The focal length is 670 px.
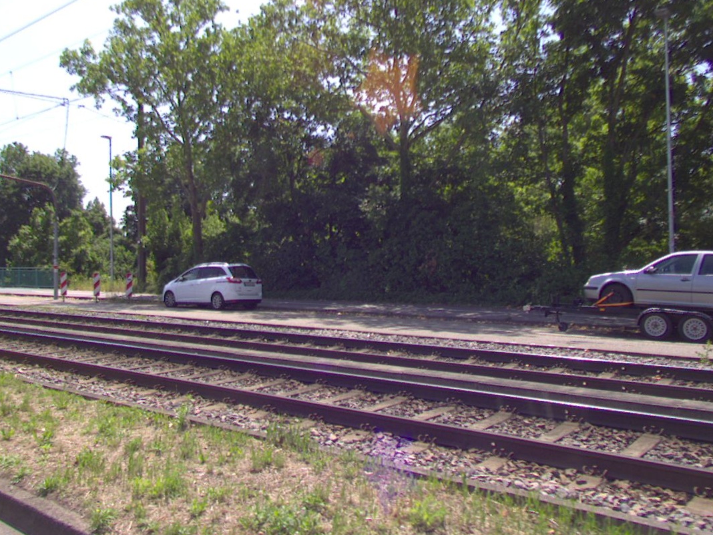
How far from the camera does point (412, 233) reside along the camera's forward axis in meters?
25.7

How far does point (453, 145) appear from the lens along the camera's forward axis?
2580cm

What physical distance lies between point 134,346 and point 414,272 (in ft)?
51.3

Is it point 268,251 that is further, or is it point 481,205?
point 268,251

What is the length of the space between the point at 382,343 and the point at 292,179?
20560mm

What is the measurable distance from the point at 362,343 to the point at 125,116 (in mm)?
26610

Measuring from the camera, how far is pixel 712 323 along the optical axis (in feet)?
45.4

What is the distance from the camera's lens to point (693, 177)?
2551cm

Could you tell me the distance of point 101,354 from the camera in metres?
10.6

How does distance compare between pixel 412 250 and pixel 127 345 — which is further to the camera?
pixel 412 250

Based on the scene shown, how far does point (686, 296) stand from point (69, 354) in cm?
1222

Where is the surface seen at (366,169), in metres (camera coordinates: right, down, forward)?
(0.40, -4.28, 30.05)

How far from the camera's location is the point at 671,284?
14562mm

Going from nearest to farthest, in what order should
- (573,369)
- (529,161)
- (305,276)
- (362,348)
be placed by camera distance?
(573,369) → (362,348) → (529,161) → (305,276)

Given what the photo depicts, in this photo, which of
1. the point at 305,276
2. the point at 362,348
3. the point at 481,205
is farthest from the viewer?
the point at 305,276

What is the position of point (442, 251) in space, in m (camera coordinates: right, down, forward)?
(3.11, -0.57, 24.40)

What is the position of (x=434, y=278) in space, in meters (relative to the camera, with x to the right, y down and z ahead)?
(2.82, 0.38, 24.62)

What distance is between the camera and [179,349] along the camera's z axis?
35.1 feet

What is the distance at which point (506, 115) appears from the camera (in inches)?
1023

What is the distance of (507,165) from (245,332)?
1230cm

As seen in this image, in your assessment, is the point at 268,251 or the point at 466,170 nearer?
the point at 466,170

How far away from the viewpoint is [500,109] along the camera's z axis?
21907 mm

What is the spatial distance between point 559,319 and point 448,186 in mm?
11447
